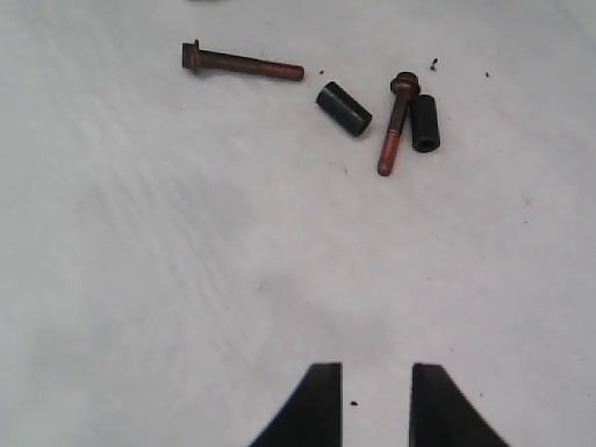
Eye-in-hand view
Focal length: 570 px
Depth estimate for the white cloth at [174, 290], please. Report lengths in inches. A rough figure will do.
12 inches
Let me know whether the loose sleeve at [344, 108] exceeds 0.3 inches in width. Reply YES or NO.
YES
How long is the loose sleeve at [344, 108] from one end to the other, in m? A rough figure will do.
0.04 meters
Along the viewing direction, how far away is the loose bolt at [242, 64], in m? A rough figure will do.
0.37 meters
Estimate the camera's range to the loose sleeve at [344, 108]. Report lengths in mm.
364 millimeters
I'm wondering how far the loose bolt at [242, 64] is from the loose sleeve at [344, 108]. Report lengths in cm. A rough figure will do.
7 centimeters
